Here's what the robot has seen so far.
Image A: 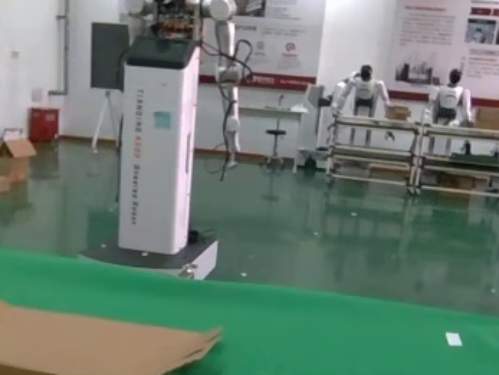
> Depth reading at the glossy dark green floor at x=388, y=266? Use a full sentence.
The camera's distance to the glossy dark green floor at x=388, y=266 comes out to 368 centimeters.
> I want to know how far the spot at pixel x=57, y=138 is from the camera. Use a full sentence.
As far as I can tell, the spot at pixel x=57, y=138 is 723 centimeters from the camera.
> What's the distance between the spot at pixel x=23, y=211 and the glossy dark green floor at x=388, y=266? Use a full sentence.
The straight-line distance between the spot at pixel x=23, y=211 and the glossy dark green floor at x=388, y=266 is 271 centimeters.
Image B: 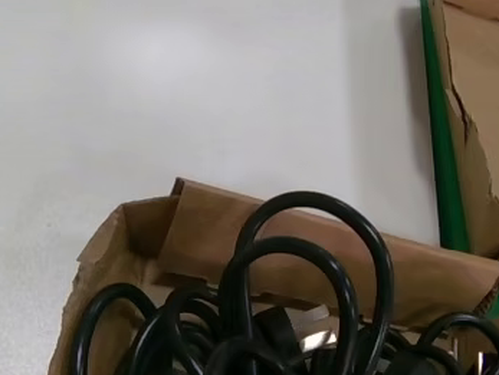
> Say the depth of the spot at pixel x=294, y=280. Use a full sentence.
The spot at pixel x=294, y=280 appears at a camera distance of 28 centimeters.
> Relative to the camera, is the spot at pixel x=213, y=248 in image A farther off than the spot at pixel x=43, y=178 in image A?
Nope
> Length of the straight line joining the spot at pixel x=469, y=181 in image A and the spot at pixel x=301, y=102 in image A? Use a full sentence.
Between the spot at pixel x=469, y=181 in image A and the spot at pixel x=301, y=102 in image A, the distance is 209 centimeters.
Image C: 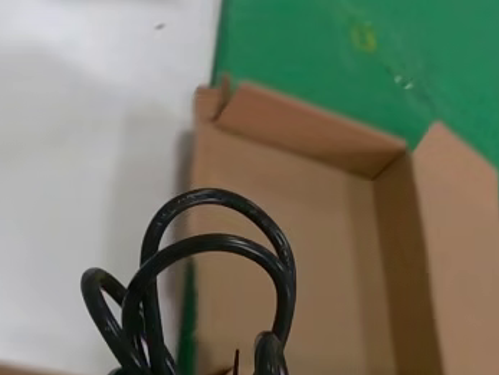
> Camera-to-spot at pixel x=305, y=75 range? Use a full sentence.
As far as I can tell, the spot at pixel x=305, y=75 is 60 centimeters from the camera.
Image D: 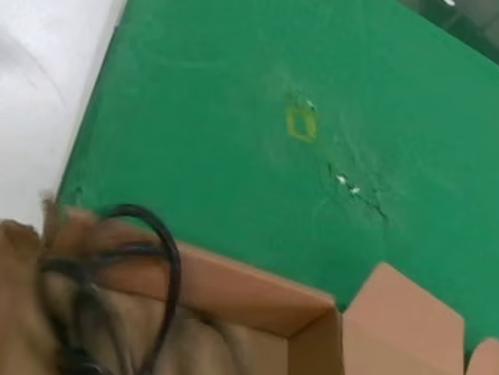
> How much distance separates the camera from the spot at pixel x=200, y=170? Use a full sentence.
From where the picture was taken, the spot at pixel x=200, y=170 is about 42 centimeters away.
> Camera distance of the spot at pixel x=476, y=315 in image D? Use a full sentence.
The spot at pixel x=476, y=315 in image D appears at a camera distance of 51 centimeters.
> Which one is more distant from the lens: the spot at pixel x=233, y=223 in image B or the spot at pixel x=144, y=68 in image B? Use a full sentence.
As for the spot at pixel x=233, y=223 in image B and the spot at pixel x=144, y=68 in image B, the farther away is the spot at pixel x=144, y=68 in image B.
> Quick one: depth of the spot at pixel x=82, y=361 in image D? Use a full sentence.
The spot at pixel x=82, y=361 in image D appears at a camera distance of 29 centimeters.
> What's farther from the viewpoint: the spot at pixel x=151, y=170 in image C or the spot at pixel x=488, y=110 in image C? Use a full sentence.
Of the spot at pixel x=151, y=170 in image C and the spot at pixel x=488, y=110 in image C, the more remote from the camera is the spot at pixel x=488, y=110 in image C.
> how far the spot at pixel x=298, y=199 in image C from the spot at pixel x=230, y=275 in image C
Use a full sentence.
The segment joining the spot at pixel x=298, y=199 in image C and the spot at pixel x=230, y=275 in image C has a length of 11 centimeters.
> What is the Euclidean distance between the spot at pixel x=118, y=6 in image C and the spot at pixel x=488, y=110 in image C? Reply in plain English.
Straight-line distance, the spot at pixel x=118, y=6 in image C to the spot at pixel x=488, y=110 in image C: 47 centimeters.
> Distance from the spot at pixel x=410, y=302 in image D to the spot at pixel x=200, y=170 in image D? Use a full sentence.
The distance from the spot at pixel x=200, y=170 in image D to the spot at pixel x=410, y=302 in image D is 18 centimeters.
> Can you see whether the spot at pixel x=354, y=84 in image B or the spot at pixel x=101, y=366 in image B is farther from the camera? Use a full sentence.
Of the two, the spot at pixel x=354, y=84 in image B and the spot at pixel x=101, y=366 in image B, the farther is the spot at pixel x=354, y=84 in image B.
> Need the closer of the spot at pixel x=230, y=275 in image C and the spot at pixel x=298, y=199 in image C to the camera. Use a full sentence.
Comparing how far the spot at pixel x=230, y=275 in image C and the spot at pixel x=298, y=199 in image C are from the camera, the nearer is the spot at pixel x=230, y=275 in image C.
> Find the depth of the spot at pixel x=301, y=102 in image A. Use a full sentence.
In camera coordinates, the spot at pixel x=301, y=102 in image A has a depth of 675 centimeters.
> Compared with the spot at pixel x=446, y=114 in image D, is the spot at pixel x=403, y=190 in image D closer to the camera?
Yep
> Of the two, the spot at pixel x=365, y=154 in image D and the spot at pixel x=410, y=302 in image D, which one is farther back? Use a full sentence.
Of the spot at pixel x=365, y=154 in image D and the spot at pixel x=410, y=302 in image D, the one farther from the camera is the spot at pixel x=365, y=154 in image D.
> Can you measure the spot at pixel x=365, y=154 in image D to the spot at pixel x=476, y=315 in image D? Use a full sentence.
The direct distance between the spot at pixel x=365, y=154 in image D and the spot at pixel x=476, y=315 in image D works out to 18 centimeters.
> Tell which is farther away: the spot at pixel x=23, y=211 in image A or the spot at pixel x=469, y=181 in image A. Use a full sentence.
Comparing the spot at pixel x=469, y=181 in image A and the spot at pixel x=23, y=211 in image A, the more distant object is the spot at pixel x=469, y=181 in image A.
